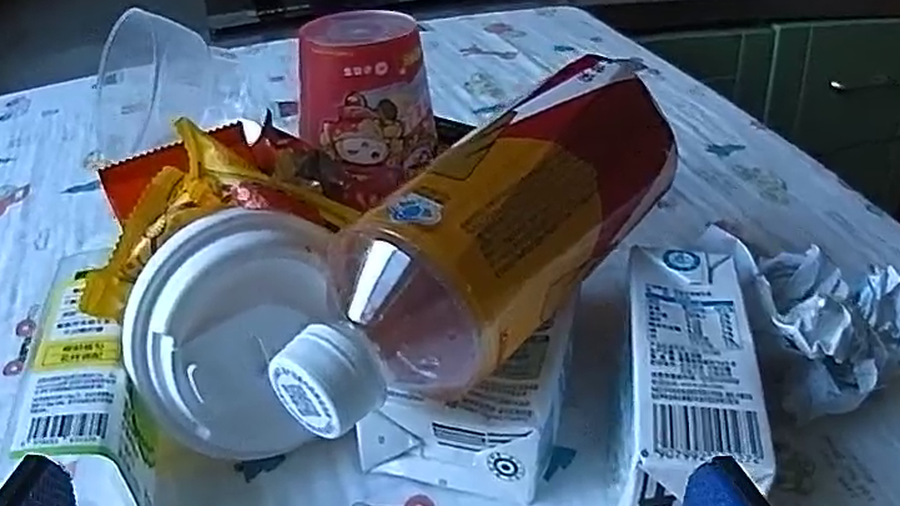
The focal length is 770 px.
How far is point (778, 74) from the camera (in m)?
0.918
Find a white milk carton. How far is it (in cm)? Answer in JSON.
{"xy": [687, 405], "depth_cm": 20.4}
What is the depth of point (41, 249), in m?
0.423
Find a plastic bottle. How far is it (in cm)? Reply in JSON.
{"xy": [474, 243], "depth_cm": 22.2}
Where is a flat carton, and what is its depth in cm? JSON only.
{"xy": [474, 430], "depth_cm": 24.5}
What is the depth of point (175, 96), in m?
0.292
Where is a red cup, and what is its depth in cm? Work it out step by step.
Position in the image: (362, 93)
Edge pixels: (297, 118), (428, 97)
Size in the image = √((428 − 297)² + (118 − 97)²) = 133 px
Real size ≈ 6.1 cm
Depth = focal length × real size / size in the image = 770 × 6.1 / 133 = 35.3 cm
